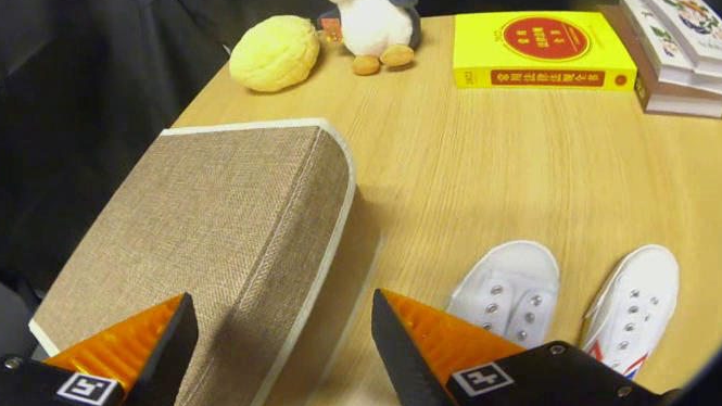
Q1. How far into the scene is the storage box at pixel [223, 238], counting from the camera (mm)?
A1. Maybe 193 mm.

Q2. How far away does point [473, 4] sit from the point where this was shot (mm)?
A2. It's 615 mm away.

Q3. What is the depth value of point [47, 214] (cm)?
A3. Roughly 73.5 cm from the viewpoint.

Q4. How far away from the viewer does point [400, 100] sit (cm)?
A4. I'd estimate 49.5 cm.

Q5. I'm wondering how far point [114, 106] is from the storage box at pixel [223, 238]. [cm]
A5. Close to 97.6 cm.

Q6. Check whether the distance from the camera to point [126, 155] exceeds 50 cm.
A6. Yes

